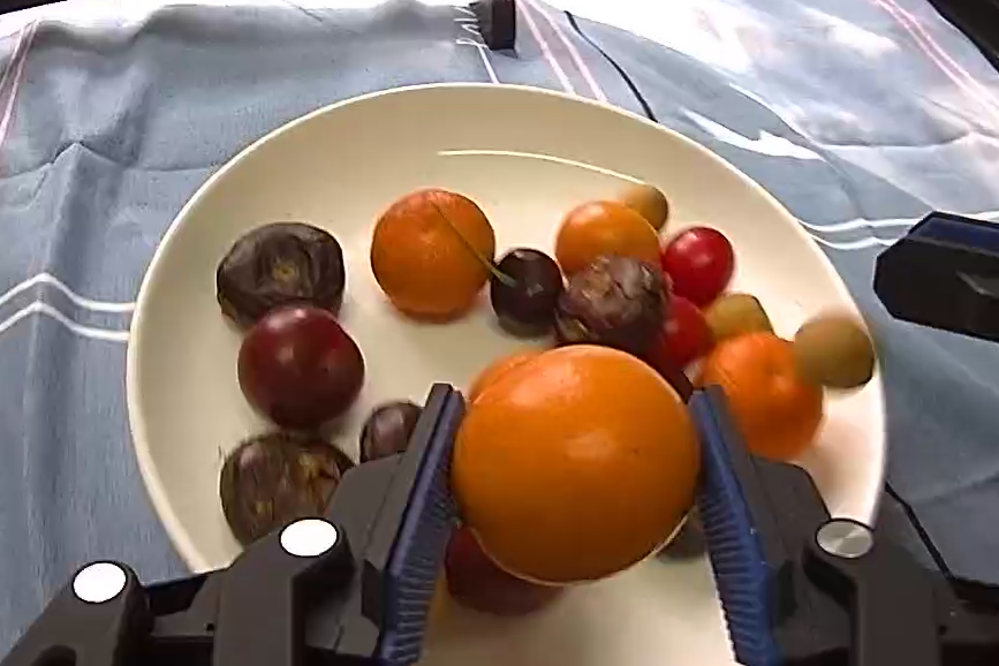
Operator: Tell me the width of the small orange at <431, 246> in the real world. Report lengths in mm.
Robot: 41
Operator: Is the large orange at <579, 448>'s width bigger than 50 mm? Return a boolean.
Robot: false
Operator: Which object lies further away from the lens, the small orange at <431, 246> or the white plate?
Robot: small orange
